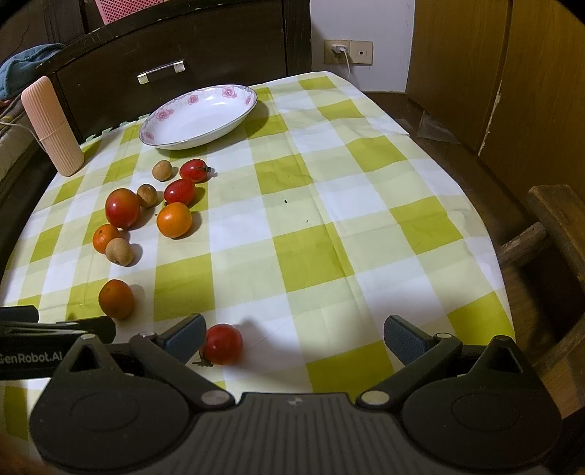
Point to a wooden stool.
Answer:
(555, 219)

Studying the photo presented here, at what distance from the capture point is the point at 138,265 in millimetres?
230

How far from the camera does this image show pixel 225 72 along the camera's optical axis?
40.4cm

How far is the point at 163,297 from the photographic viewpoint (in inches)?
8.23

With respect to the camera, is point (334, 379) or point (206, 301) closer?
point (334, 379)

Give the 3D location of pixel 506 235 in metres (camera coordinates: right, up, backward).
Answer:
(0.541, 0.048, -0.541)

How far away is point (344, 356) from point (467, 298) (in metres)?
0.111

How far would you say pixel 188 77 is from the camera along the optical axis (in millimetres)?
393

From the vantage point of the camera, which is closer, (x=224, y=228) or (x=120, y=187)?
(x=224, y=228)

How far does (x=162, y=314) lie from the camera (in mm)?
199

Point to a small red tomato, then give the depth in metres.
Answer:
[223,344], 0.163 metres

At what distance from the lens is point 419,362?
0.070m

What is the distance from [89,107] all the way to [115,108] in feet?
0.211

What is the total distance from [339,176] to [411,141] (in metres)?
0.119

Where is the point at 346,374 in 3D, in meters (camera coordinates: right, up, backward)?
(0.034, -0.080, -0.166)

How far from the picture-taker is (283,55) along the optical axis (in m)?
0.398

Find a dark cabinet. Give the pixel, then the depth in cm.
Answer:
(176, 47), 33.9 cm

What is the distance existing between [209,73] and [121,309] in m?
0.429

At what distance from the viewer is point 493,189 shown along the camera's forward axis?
0.561 meters

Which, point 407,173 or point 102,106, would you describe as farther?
point 102,106
